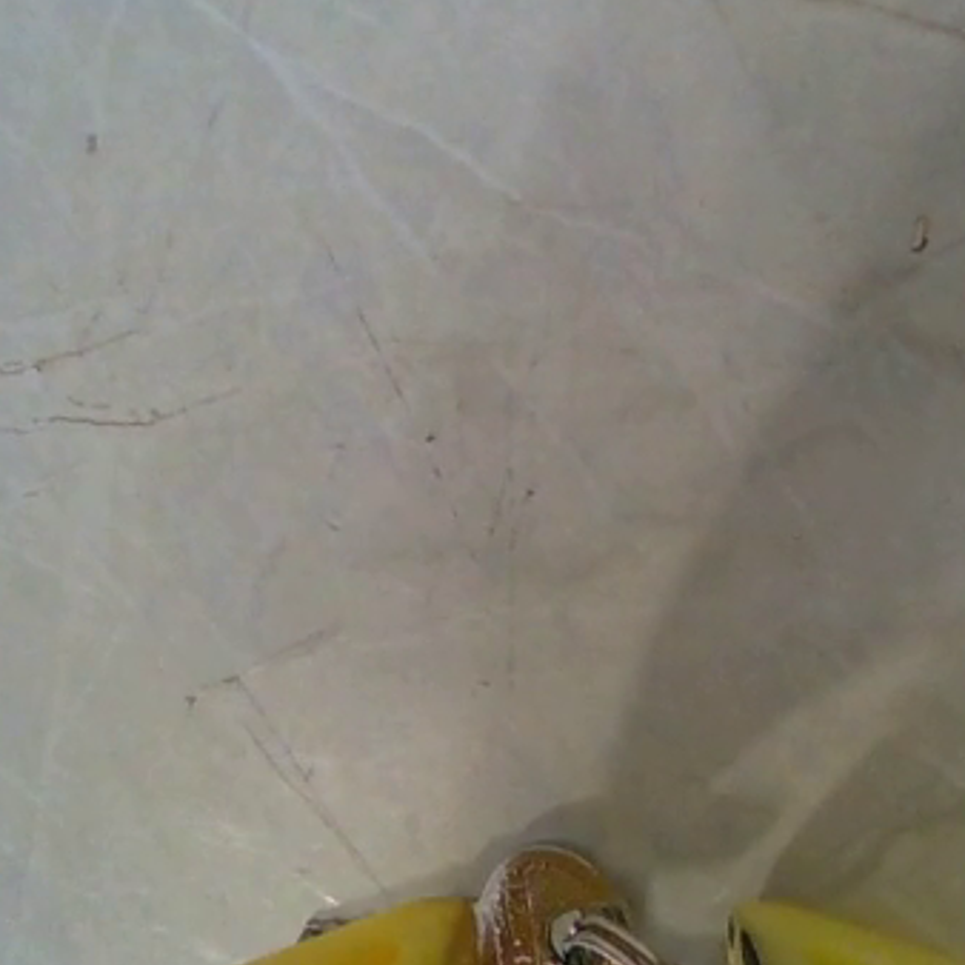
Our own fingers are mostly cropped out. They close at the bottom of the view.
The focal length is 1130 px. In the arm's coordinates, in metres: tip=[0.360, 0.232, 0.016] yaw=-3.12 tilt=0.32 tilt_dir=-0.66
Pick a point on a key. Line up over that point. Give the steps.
Key: pixel (541, 943)
Spot straight below the gripper: (601, 957)
Gap right in the picture ≈ -0.005 m
Gap up in the picture ≈ 0.001 m
Picture right, in the arm's axes = (cos(yaw), sin(yaw)) = (cos(-3.12), sin(-3.12)) = (-1.000, -0.022)
Picture up, in the arm's axes = (-sin(yaw), cos(yaw)) = (0.022, -1.000)
Move = gap right · picture right + gap up · picture up = -0.005 · (-1.000, -0.022) + 0.001 · (0.022, -1.000) = (0.005, -0.001) m
New position = tip + move = (0.360, 0.232) + (0.005, -0.001) = (0.365, 0.231) m
Distance to move = √(0.005² + (-0.001)²) = 0.005 m
Lined up before the move (within 0.02 m)? 0.005 < 0.02, so yes
